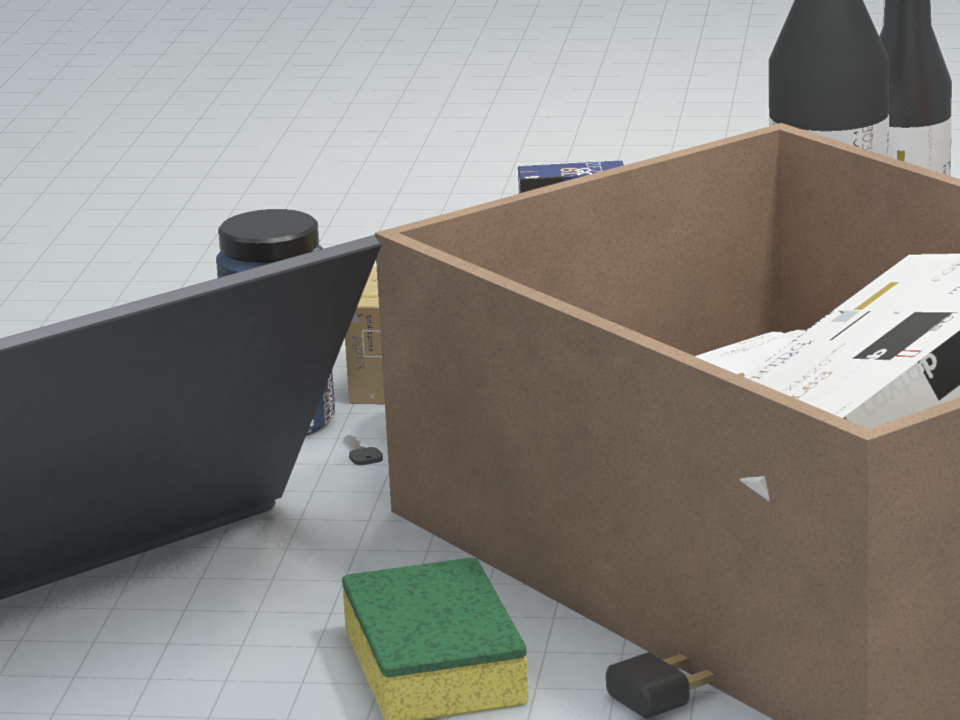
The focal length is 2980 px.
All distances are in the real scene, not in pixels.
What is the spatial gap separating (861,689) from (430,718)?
8.66 inches

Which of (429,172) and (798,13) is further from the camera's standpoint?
(429,172)

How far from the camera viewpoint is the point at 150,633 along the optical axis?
1585 mm

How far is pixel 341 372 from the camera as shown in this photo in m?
1.928

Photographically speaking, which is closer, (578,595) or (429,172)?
(578,595)

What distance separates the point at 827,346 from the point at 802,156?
0.270 m

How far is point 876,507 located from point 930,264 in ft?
0.829

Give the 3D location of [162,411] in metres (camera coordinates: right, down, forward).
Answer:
(-0.168, 0.027, 1.577)

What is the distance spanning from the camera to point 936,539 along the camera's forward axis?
1.398 m

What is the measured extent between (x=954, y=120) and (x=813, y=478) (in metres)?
1.050

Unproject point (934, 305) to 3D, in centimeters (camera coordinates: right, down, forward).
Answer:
(23.2, -2.8, 151.7)

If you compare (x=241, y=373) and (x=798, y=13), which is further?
(x=798, y=13)

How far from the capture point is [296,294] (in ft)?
5.123

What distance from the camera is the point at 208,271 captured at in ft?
6.971

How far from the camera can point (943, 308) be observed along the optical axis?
150.5cm

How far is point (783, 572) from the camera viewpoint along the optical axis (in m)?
1.428

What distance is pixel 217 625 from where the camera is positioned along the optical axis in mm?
1590
